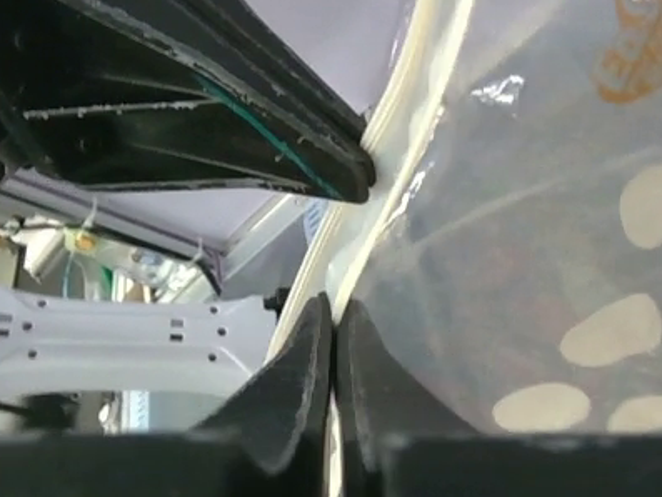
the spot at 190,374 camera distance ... 431mm
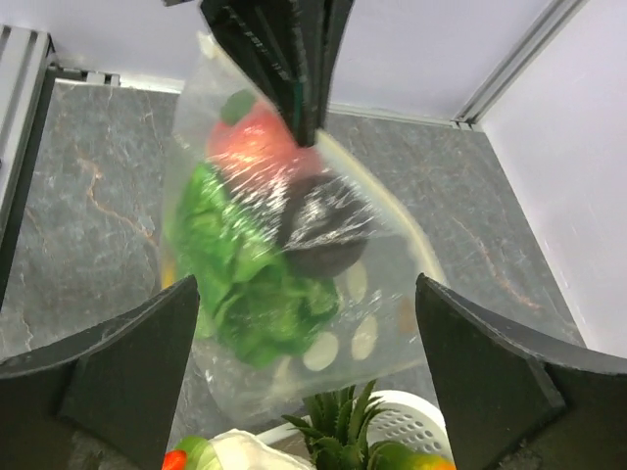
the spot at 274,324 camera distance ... 219mm
